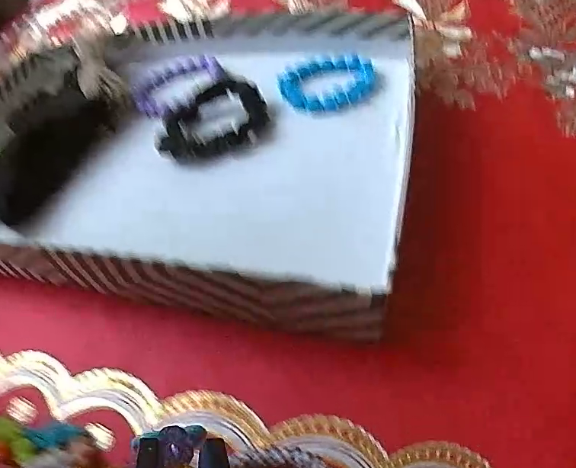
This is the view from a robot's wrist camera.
What's the z-distance of point <293, 184> from the camera, in centimetres? Answer in a sentence.
It's about 24.3 centimeters away.
Tell me how far into the scene point <332, 312> sits, measured from the camera. [centimetres] Answer in a sentence.
It's 16.5 centimeters away.
From this vantage point, how far off is point <195, 101>, in centimetres? Tell me briefly.
Roughly 28.8 centimeters from the viewpoint.
Point <288, 391> vs point <72, 276>, which is nearer the lens? Tell me briefly.
Point <288, 391>, by the look of it.
Next, the distance between point <195, 101> and point <74, 117>. [centimetres] Tell me briefly.
Around 8.0 centimeters, point to point.
